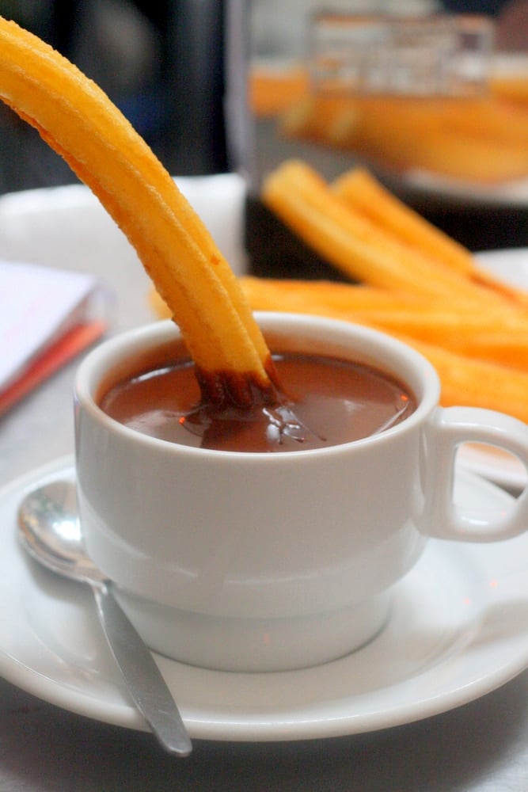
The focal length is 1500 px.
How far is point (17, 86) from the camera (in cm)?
30.2
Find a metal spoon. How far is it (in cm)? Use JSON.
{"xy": [123, 637], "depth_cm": 32.7}
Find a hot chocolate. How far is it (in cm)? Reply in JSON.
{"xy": [263, 428], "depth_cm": 33.1}
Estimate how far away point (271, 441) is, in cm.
32.5
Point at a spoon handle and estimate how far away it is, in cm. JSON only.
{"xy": [142, 675], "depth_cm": 31.0}
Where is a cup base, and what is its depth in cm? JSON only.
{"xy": [256, 634], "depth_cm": 32.2}
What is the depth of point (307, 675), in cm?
32.2
